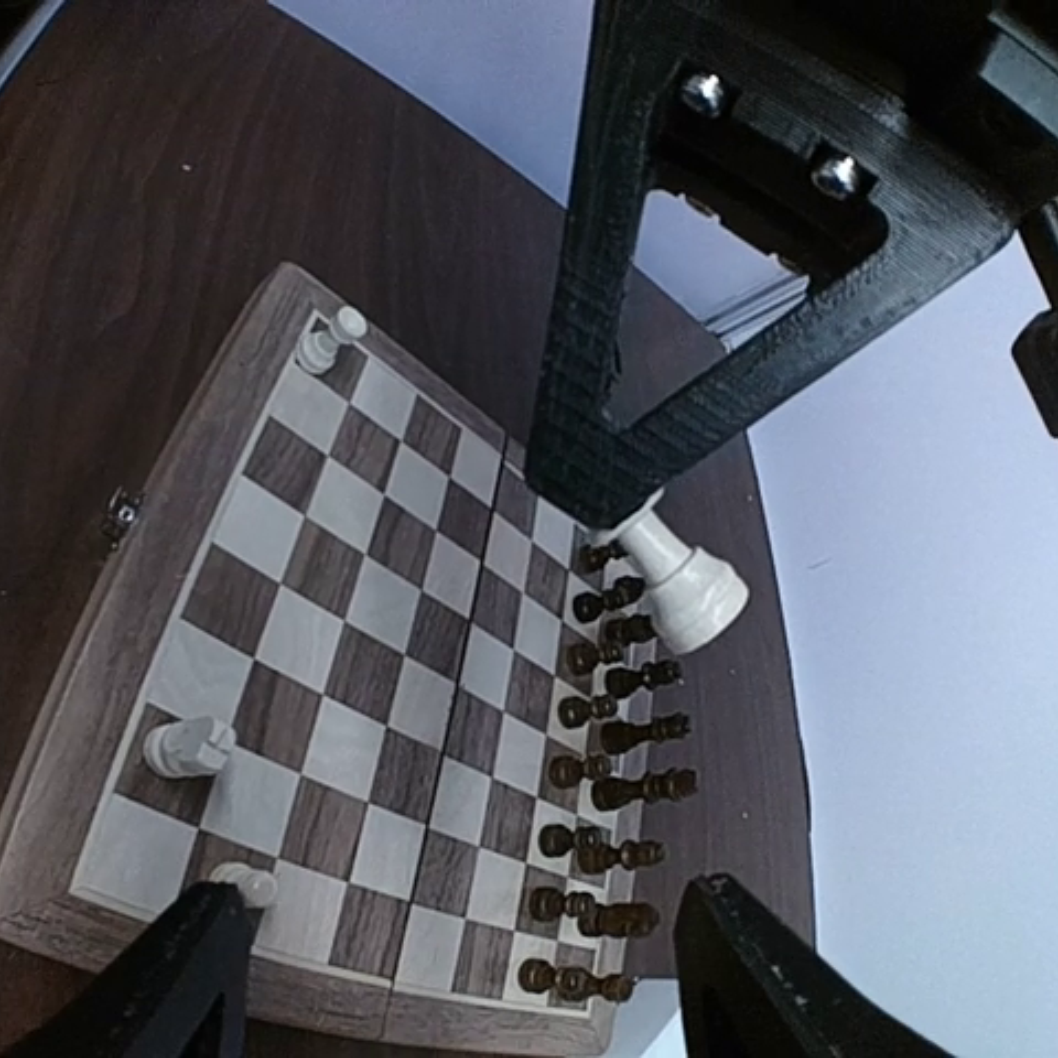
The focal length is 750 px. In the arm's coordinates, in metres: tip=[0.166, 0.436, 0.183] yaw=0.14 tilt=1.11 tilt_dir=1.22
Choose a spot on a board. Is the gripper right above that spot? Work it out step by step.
Board: at (340, 578)
Spot straight below the gripper: (120, 889)
Gap right in the picture ~ 0.071 m
Gap up in the picture ~ 0.121 m
Picture right, in the arm's axes = (cos(yaw), sin(yaw)) = (cos(0.14), sin(0.14)) = (0.990, 0.140)
Picture up, in the arm's axes = (-sin(yaw), cos(yaw)) = (-0.140, 0.990)
Move = gap right * picture right + gap up * picture up = 0.071 * (0.990, 0.140) + 0.121 * (-0.140, 0.990) = (0.053, 0.130) m
Goal = tip + move = (0.166, 0.436) + (0.053, 0.130) = (0.219, 0.566) m
Distance to move = sqrt(0.053**2 + 0.130**2) = 0.140 m
Lined up (within 0.02 m)? 0.140 >= 0.02, so no
